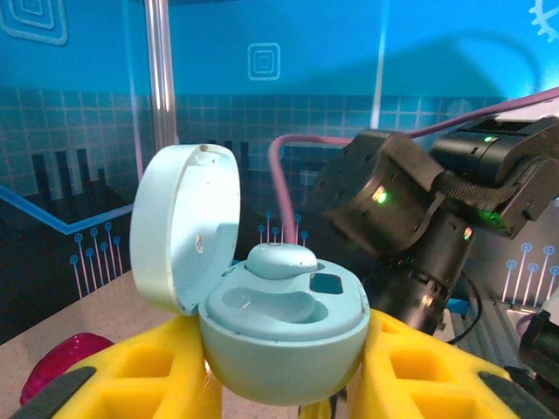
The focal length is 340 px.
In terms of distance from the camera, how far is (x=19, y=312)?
57.2 cm

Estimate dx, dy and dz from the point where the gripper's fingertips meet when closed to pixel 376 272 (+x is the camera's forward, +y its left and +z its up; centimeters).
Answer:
(15.3, -6.9, -1.2)

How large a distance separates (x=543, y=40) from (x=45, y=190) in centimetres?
89.9

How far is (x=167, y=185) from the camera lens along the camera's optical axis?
0.071 meters

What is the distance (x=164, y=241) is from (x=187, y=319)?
26 mm

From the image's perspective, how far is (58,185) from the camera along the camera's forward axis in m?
0.619

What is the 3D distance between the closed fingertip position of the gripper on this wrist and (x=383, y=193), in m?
0.131

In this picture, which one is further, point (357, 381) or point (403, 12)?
point (403, 12)

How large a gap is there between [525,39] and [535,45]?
20mm

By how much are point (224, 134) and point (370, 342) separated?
30.53 inches

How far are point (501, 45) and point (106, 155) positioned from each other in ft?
2.569

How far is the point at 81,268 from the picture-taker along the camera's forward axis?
0.681m

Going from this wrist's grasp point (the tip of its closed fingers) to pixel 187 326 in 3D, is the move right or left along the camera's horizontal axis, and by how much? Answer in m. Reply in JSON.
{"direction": "left", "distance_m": 0.023}

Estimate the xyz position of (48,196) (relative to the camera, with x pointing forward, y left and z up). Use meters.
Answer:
(0.601, 0.413, 0.022)

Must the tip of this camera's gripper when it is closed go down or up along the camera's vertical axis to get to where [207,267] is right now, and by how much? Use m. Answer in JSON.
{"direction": "up", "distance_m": 0.017}

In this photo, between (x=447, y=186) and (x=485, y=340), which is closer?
(x=447, y=186)

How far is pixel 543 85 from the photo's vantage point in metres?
0.587

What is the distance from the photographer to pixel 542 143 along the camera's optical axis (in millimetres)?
224

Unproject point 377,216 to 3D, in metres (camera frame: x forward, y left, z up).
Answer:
(0.203, -0.059, -0.004)

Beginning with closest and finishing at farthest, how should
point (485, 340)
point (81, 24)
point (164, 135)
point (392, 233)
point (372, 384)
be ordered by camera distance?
point (372, 384) → point (392, 233) → point (485, 340) → point (81, 24) → point (164, 135)

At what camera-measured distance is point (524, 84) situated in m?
0.595

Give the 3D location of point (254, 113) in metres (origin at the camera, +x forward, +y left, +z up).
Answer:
(0.769, 0.056, 0.217)

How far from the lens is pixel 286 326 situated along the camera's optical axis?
67 millimetres

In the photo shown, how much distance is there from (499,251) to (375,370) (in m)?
0.732

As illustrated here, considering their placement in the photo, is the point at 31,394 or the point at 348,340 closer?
the point at 348,340

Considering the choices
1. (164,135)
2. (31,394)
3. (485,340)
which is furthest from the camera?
(164,135)

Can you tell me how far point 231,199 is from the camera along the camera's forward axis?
110 millimetres
